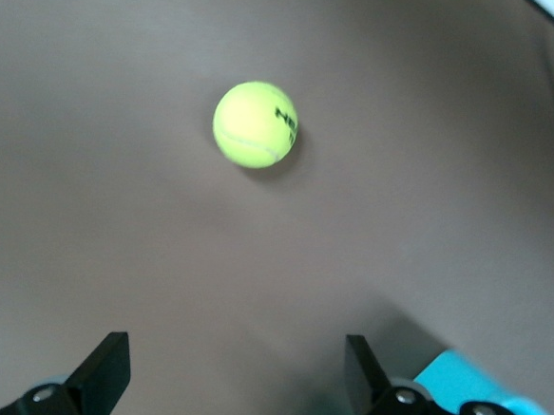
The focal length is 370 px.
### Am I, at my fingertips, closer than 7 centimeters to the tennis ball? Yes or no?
no

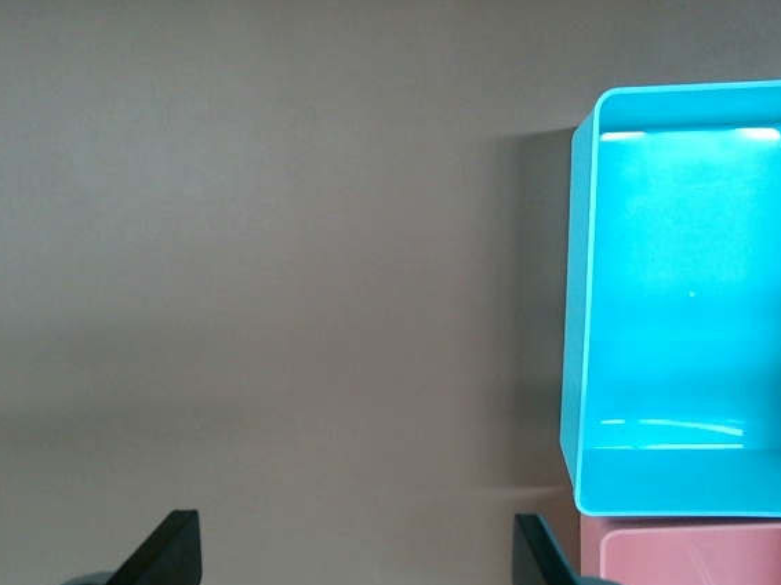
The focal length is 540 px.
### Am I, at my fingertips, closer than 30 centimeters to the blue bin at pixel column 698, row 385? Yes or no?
no

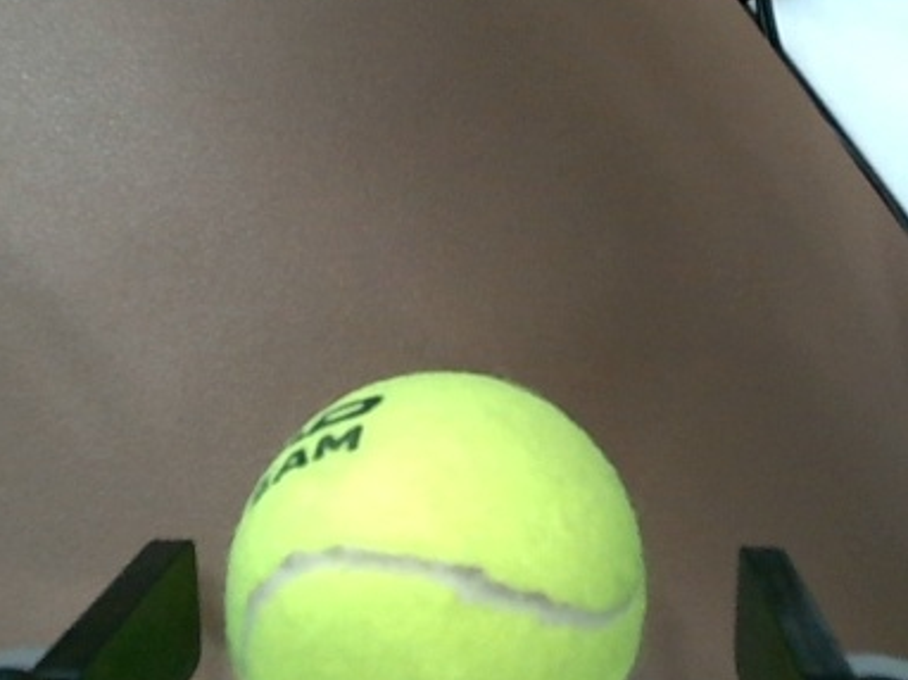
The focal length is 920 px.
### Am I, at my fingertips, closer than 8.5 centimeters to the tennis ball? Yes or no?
yes

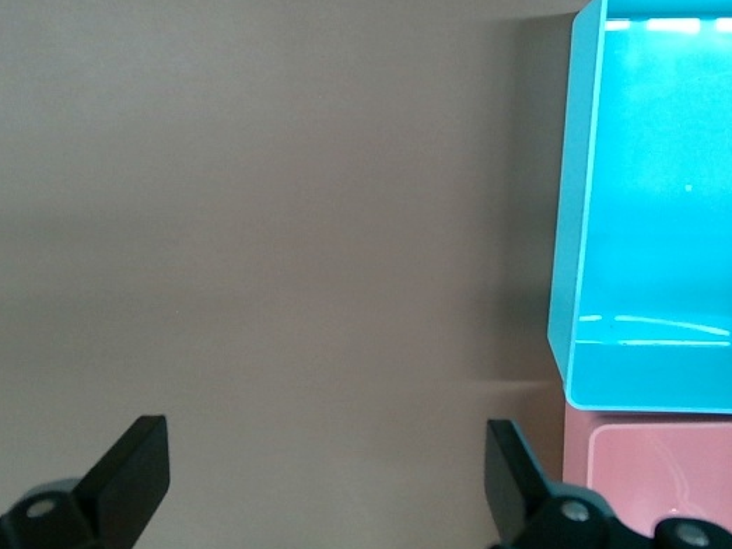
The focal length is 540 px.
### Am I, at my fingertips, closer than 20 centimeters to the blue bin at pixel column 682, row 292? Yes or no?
no

